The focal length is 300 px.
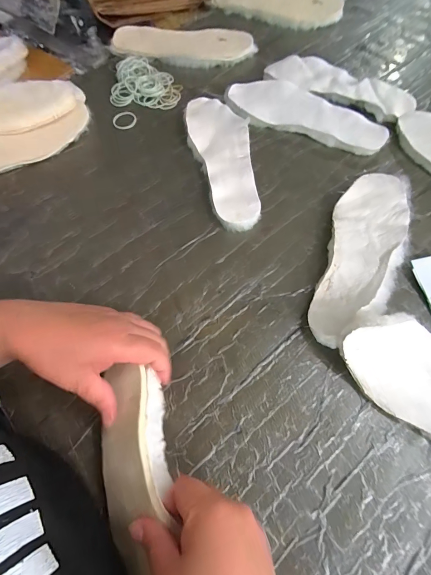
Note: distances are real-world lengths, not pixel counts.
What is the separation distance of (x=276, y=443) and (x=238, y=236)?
257 millimetres

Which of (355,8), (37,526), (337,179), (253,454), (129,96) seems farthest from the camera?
(355,8)

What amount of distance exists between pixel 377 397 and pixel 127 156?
0.499 metres

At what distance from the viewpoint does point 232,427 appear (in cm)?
30.9

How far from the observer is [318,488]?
0.929 feet

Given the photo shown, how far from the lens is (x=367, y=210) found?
1.337 feet

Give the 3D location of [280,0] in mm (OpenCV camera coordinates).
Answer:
(138, -605, 635)

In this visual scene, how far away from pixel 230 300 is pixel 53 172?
36.9 centimetres

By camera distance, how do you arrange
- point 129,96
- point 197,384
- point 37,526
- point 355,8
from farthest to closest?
point 355,8 → point 129,96 → point 197,384 → point 37,526

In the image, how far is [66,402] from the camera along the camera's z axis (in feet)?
1.055

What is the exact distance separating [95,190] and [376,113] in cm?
48.3

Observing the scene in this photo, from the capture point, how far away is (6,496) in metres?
0.176

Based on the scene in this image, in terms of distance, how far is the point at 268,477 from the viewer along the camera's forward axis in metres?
0.288

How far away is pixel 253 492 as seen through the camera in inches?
11.12

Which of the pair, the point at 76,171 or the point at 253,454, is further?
the point at 76,171

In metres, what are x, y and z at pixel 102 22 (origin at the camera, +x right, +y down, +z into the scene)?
(-0.233, -0.548, 0.620)

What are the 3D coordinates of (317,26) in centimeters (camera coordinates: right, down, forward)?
(21.7, -55.3, 63.7)

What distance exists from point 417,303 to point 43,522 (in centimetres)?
41.2

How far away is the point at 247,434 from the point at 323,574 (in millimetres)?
121

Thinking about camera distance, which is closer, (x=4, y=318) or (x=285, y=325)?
(x=4, y=318)

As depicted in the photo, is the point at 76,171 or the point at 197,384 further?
the point at 76,171

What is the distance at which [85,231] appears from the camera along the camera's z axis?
1.409 ft

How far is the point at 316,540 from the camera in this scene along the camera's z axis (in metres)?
0.265
